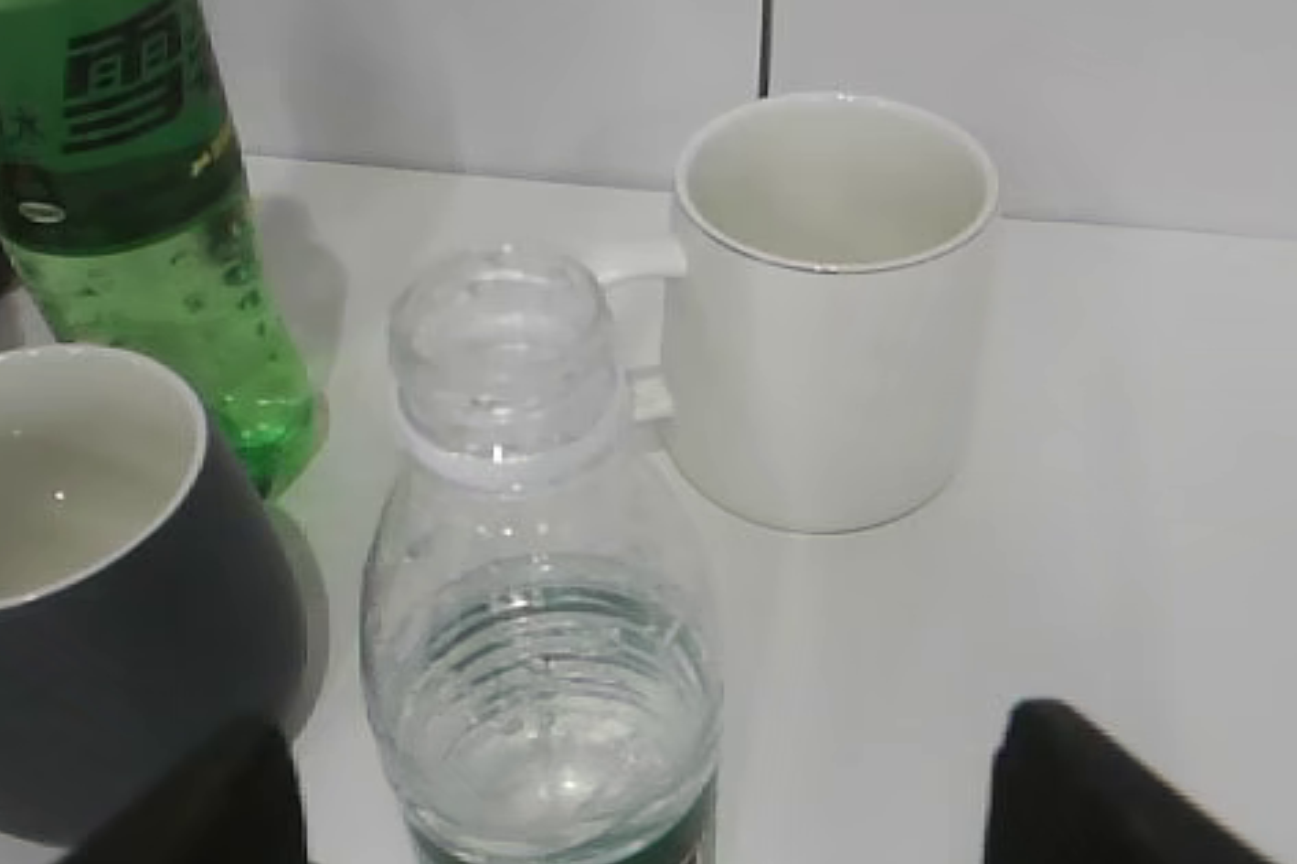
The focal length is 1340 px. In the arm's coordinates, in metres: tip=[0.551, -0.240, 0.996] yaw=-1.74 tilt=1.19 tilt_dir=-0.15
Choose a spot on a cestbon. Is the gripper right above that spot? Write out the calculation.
Cestbon: pixel (549, 725)
Where the gripper would land: below the picture
Offset right in the picture ~ -0.016 m
Offset up in the picture ~ 0.046 m
Picture right, in the arm's axes = (cos(yaw), sin(yaw)) = (cos(-1.74), sin(-1.74)) = (-0.168, -0.986)
Picture up, in the arm's axes = (-sin(yaw), cos(yaw)) = (0.986, -0.168)
Move = offset right * picture right + offset up * picture up = -0.016 * (-0.168, -0.986) + 0.046 * (0.986, -0.168) = (0.048, 0.008) m
New position = tip + move = (0.551, -0.240) + (0.048, 0.008) = (0.599, -0.232) m
Length of the move = sqrt(0.048**2 + 0.008**2) = 0.049 m
Lined up (within 0.02 m)? 0.049 >= 0.02, so no
